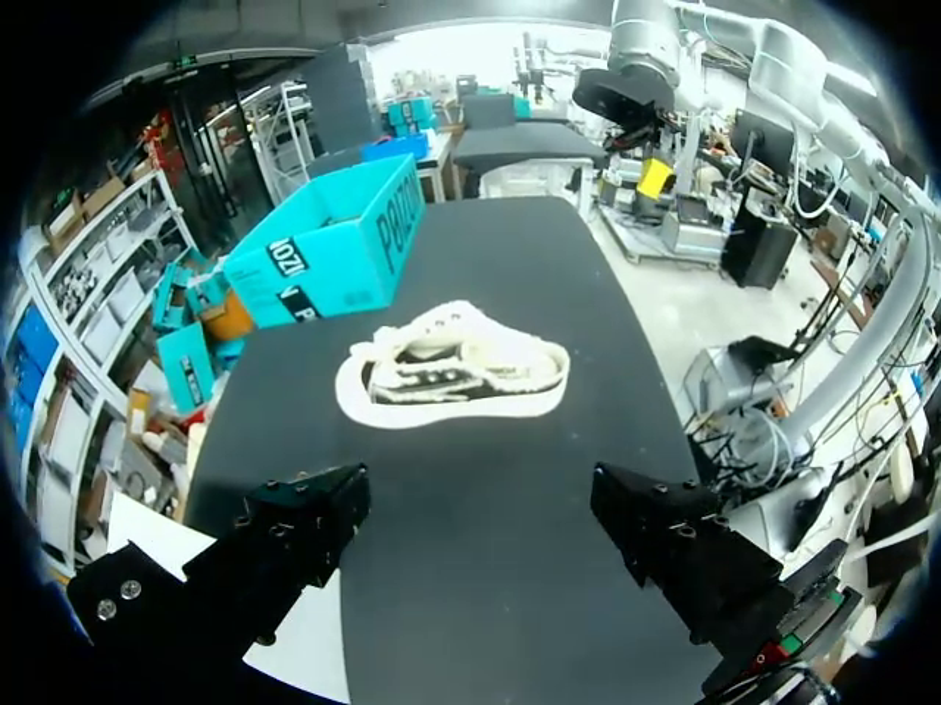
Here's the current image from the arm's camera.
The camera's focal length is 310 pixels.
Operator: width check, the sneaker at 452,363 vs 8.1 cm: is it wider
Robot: yep
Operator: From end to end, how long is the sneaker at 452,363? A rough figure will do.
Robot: Around 26 cm long.
